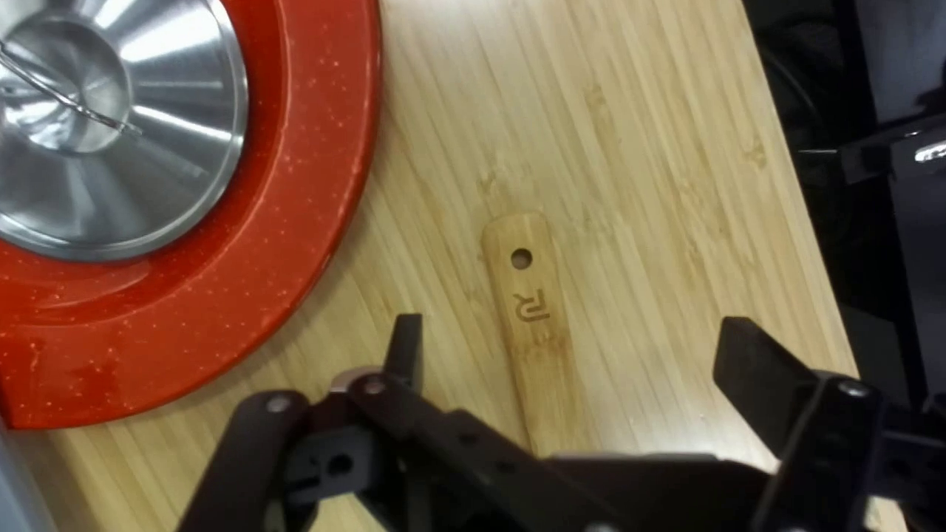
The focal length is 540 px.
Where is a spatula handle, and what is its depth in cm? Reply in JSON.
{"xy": [536, 332], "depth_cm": 20.8}
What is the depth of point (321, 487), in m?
0.112
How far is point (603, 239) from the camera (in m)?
0.211
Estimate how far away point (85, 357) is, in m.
0.196
